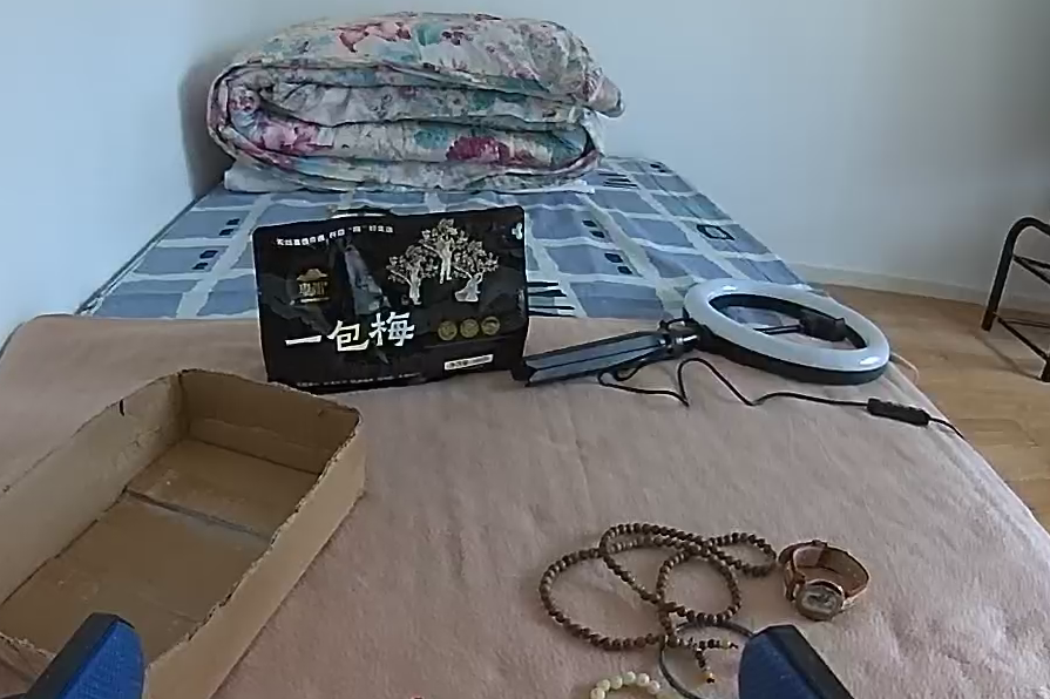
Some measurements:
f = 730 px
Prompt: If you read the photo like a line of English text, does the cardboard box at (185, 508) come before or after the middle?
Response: before

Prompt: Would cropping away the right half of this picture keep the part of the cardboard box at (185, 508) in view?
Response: yes

